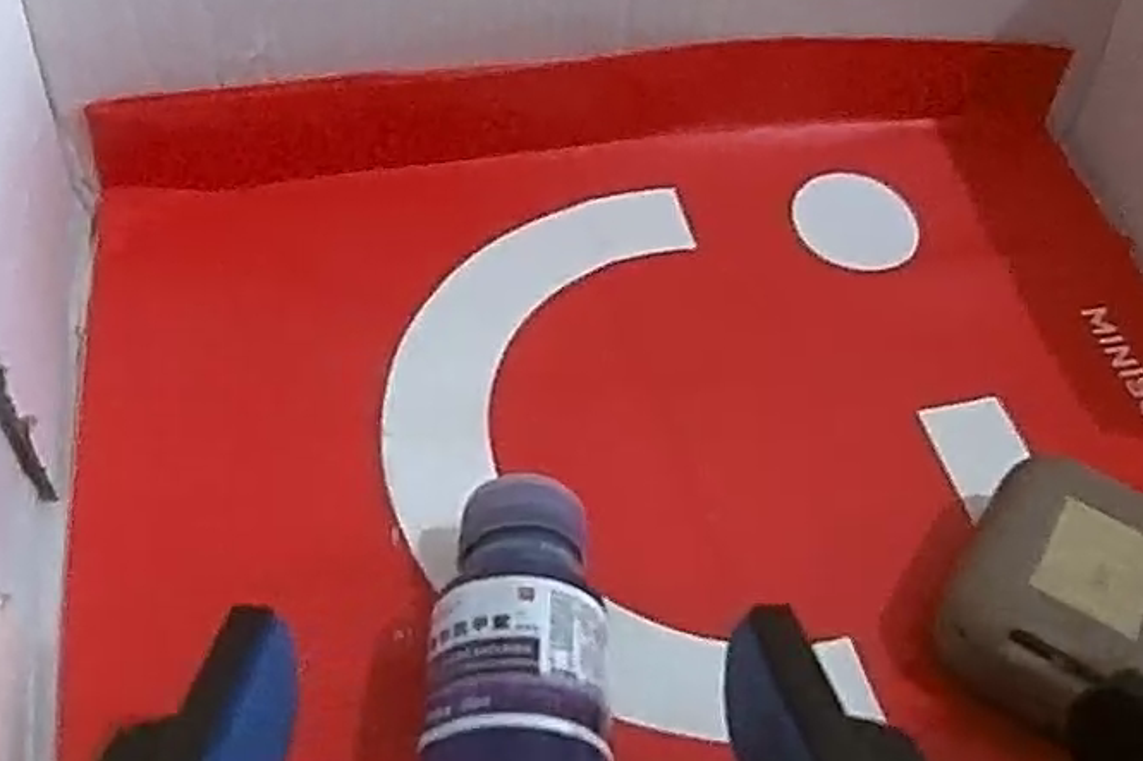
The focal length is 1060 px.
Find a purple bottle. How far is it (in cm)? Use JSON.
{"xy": [516, 687], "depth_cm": 13.7}
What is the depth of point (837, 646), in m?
0.173
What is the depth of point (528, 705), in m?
0.135
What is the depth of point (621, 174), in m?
0.251
